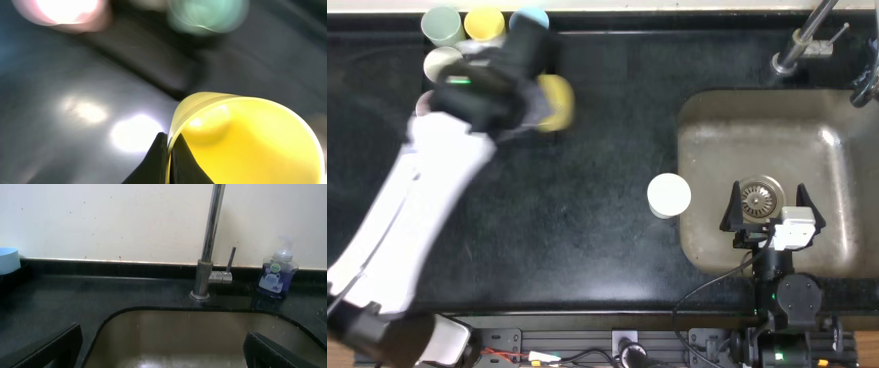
Input: lateral offset of the faucet @ x=209, y=245 from the gripper fingers?
Output: Right 7.2 cm
Input: From the jaws, how far left or right is the soap bottle @ x=277, y=273?
Output: Right 22.2 cm
Input: How far must the jaws travel forward to reach the level of the soap bottle @ x=277, y=273?
Output: 24.1 cm
